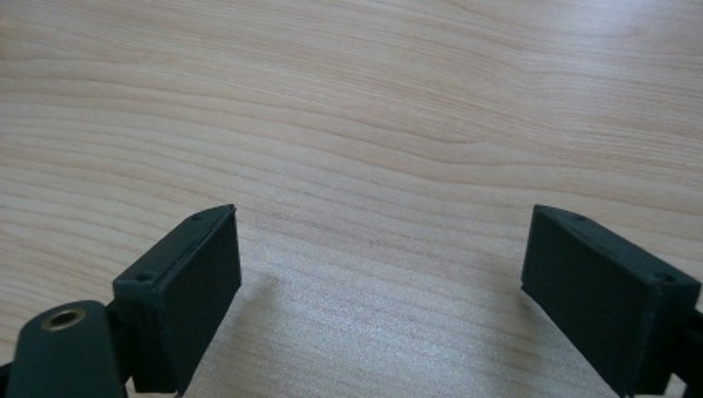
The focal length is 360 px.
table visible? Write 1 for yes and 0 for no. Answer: 1
